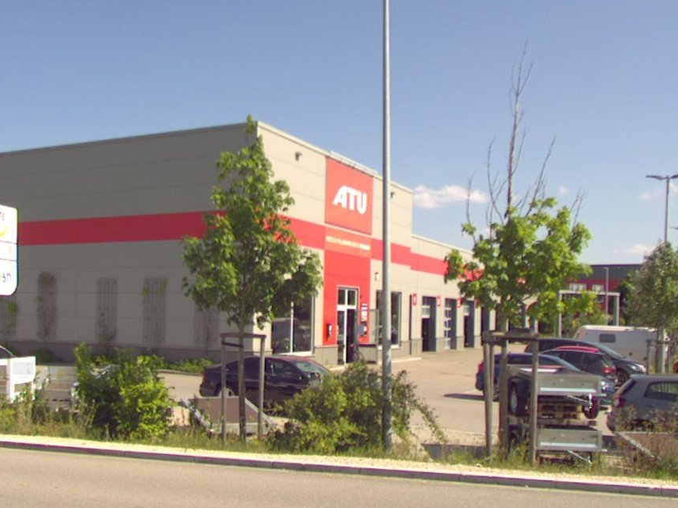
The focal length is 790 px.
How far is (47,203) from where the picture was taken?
1290 inches

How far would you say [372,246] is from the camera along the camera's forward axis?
39.5 meters

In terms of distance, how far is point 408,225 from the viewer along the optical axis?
4459 centimetres

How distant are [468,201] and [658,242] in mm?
20525

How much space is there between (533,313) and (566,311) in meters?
0.43

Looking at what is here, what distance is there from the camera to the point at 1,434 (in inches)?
474

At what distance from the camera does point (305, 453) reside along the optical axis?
10.7 meters

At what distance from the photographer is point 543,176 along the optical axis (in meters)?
11.4

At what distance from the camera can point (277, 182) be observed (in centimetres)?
1418

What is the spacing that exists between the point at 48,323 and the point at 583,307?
26.4m

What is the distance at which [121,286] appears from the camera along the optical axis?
30.9 metres

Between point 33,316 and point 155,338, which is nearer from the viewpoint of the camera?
point 155,338

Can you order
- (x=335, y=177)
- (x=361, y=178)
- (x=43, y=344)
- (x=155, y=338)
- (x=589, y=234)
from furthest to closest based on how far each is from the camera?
1. (x=361, y=178)
2. (x=335, y=177)
3. (x=43, y=344)
4. (x=155, y=338)
5. (x=589, y=234)

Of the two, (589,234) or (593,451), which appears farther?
(593,451)

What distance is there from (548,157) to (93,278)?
2400cm

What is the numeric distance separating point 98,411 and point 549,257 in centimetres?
805

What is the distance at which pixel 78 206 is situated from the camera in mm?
32067

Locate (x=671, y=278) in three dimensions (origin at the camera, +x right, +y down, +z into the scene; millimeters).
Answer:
(11238, 889, 28838)

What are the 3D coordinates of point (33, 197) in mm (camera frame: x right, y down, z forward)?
(-13157, -2404, 33127)

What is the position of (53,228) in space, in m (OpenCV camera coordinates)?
(-12.07, -1.10, 32.54)

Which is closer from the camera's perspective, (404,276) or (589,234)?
(589,234)

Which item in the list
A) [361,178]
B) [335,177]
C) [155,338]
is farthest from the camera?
[361,178]

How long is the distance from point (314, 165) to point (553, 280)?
22975 mm
